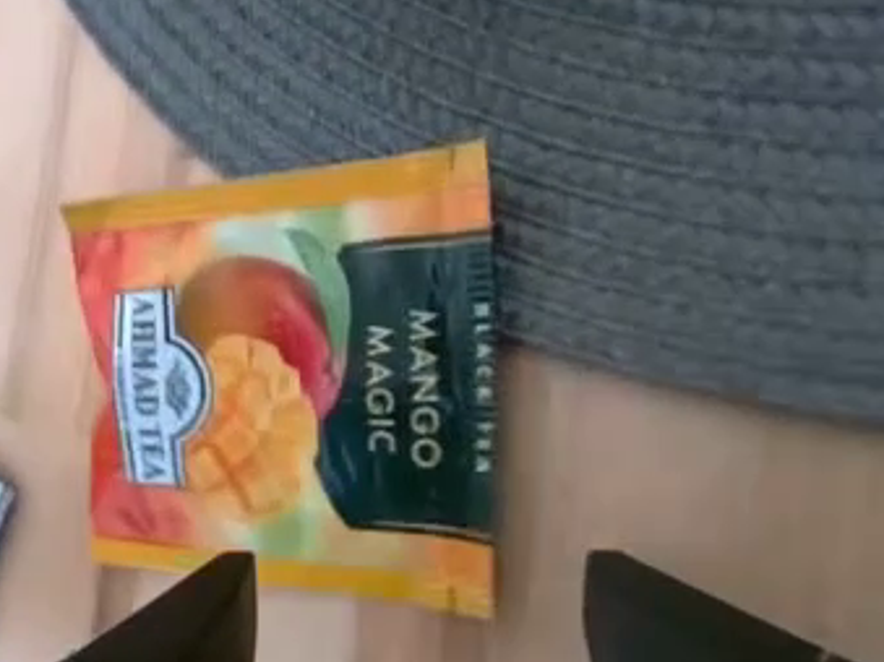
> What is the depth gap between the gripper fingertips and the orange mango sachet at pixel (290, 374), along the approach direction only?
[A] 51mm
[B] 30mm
B
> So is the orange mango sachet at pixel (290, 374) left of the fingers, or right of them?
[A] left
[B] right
A
